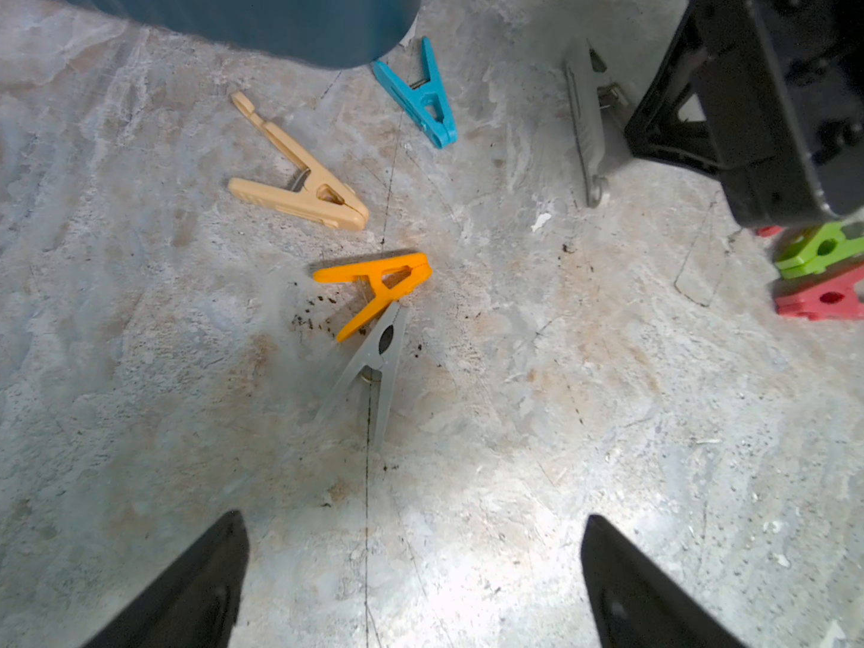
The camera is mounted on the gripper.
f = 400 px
Q: True or false: from the camera, it is false that the green pin at pixel [824, 244] is right of the grey clothespin at pixel [379, 354]?
A) false
B) true
A: A
Q: With a dark bar growing down from the image's top, would the grey clothespin at pixel [379, 354] stay uncovered longer than the beige clothespin at pixel [320, 199]?
A) no
B) yes
A: B
Q: Which way does the blue pin at pixel [419, 98] slide in the picture if it's pulled away from the green pin at pixel [824, 244], left or right?
A) right
B) left
A: B
